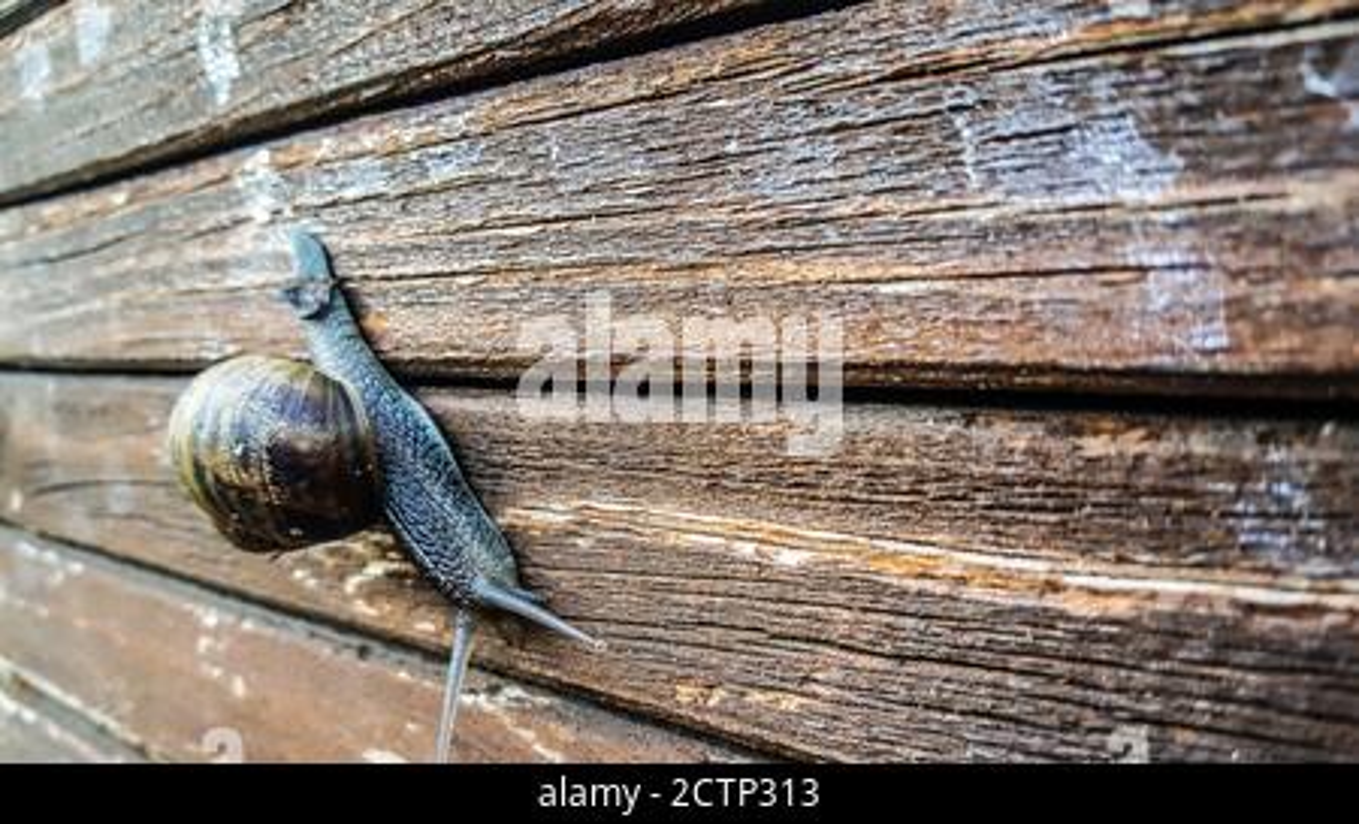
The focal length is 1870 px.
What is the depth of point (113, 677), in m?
0.328
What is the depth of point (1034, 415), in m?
0.208
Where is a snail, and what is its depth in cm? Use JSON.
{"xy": [345, 466], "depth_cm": 24.9}
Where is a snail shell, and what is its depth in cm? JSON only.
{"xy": [276, 454], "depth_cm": 24.4}
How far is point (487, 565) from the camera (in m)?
0.250
